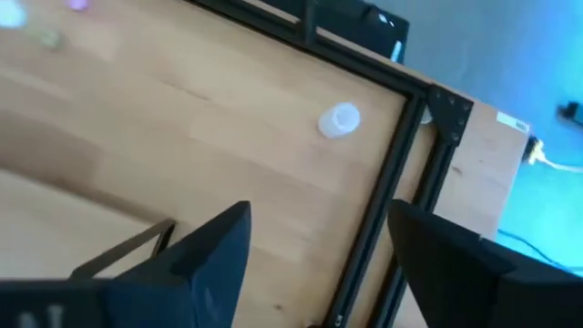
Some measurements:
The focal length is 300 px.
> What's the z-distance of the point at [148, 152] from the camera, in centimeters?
33.7 centimeters.
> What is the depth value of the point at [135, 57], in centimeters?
33.7 centimeters.
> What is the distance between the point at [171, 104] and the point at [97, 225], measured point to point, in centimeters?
14.9 centimeters.
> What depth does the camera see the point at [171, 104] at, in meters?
0.341 meters.
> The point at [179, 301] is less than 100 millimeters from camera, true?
Yes.
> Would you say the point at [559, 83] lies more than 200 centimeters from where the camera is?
No.
